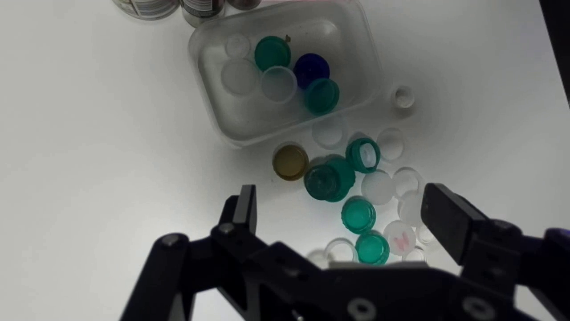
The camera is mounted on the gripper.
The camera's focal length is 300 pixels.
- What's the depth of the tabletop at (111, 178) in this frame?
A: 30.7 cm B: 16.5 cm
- A
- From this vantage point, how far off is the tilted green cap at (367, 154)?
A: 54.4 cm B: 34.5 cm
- B
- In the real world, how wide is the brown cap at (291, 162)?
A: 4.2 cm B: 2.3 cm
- A
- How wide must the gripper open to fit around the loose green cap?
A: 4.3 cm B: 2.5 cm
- A
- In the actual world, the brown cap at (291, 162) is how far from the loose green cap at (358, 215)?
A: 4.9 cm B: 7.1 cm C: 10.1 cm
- C
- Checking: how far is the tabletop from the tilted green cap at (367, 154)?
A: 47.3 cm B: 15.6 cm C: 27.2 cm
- C
